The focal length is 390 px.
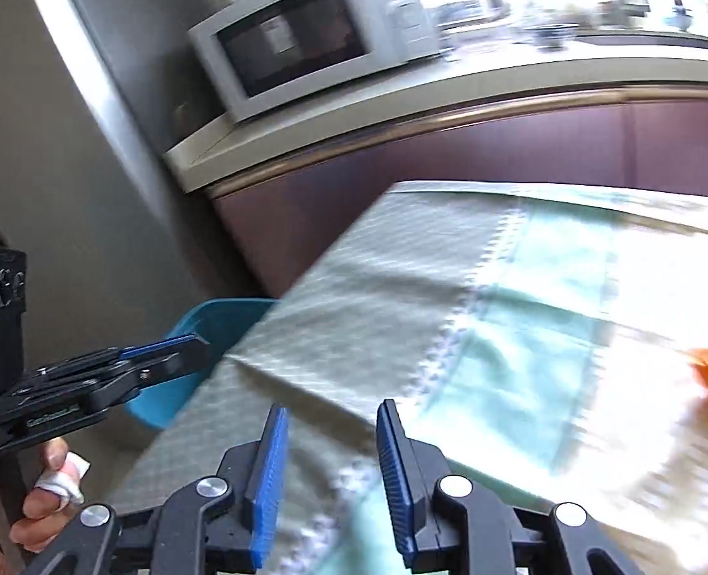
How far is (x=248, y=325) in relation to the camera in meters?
0.47

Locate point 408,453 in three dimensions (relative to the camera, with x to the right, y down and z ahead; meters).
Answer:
(0.014, 0.040, 0.088)

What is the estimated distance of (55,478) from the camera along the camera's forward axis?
14.7 cm

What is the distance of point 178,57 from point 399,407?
83.6cm

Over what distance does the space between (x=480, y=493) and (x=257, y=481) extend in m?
0.05

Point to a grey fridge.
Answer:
(10, 91)

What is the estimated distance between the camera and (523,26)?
75.3 cm

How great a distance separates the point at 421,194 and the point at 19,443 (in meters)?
0.39

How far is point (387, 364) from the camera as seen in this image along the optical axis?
0.24m

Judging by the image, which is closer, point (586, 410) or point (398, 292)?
point (586, 410)

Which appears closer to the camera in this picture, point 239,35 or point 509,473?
point 509,473

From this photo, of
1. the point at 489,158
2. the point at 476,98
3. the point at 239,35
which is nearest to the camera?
the point at 476,98

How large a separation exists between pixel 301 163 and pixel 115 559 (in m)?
0.59

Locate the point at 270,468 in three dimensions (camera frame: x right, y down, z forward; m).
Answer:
(-0.020, 0.043, 0.084)

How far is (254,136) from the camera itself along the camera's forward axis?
0.58 m

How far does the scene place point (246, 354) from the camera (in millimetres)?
288

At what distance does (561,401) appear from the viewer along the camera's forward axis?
175 millimetres

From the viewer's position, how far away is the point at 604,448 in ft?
0.48
